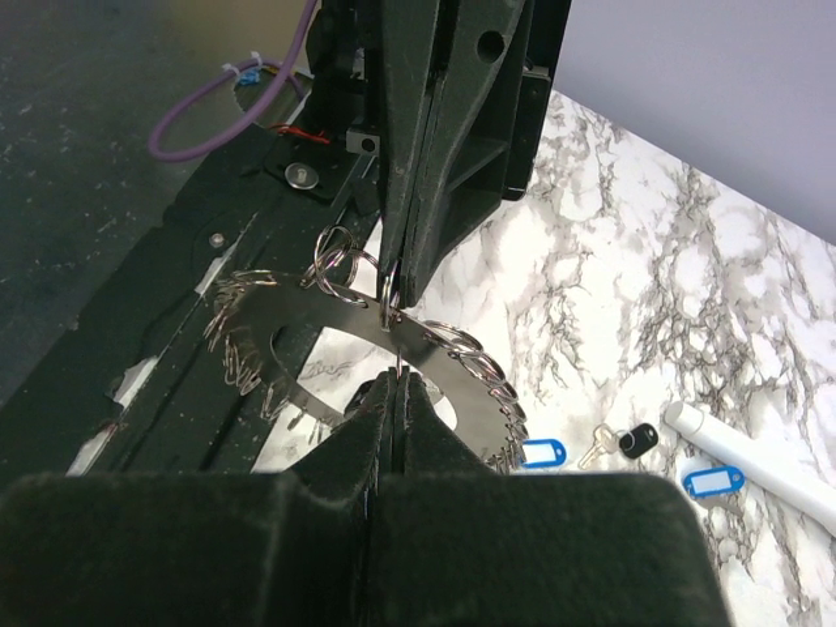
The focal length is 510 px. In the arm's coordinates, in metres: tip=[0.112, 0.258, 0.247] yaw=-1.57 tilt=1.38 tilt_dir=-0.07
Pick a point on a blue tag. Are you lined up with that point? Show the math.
Blue tag: pixel (544, 453)
Spot straight below the gripper: (291, 505)
Offset right in the image ≈ 0.198 m
Offset up in the image ≈ 0.047 m
Image right, in the arm's axes = (cos(yaw), sin(yaw)) = (cos(-1.57), sin(-1.57)) = (0.001, -1.000)
Image up, in the arm's axes = (-sin(yaw), cos(yaw)) = (1.000, 0.001)
Move = offset right × image right + offset up × image up = 0.198 × (0.001, -1.000) + 0.047 × (1.000, 0.001) = (0.047, -0.198) m
Goal = tip + move = (0.112, 0.258) + (0.047, -0.198) = (0.159, 0.060) m
Distance to move = √(0.047² + (-0.198)²) = 0.204 m
Lined up (within 0.02 m)? 0.204 ≥ 0.02, so no
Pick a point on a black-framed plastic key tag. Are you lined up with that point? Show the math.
Black-framed plastic key tag: pixel (643, 438)
Spot straight below the gripper: (291, 505)
Offset right in the image ≈ 0.303 m
Offset up in the image ≈ 0.067 m
Image right, in the arm's axes = (cos(yaw), sin(yaw)) = (cos(-1.57), sin(-1.57)) = (0.001, -1.000)
Image up, in the arm's axes = (-sin(yaw), cos(yaw)) = (1.000, 0.001)
Move = offset right × image right + offset up × image up = 0.303 × (0.001, -1.000) + 0.067 × (1.000, 0.001) = (0.067, -0.303) m
Goal = tip + move = (0.112, 0.258) + (0.067, -0.303) = (0.179, -0.045) m
Distance to move = √(0.067² + (-0.303)²) = 0.310 m
Lined up (within 0.02 m)? 0.310 ≥ 0.02, so no
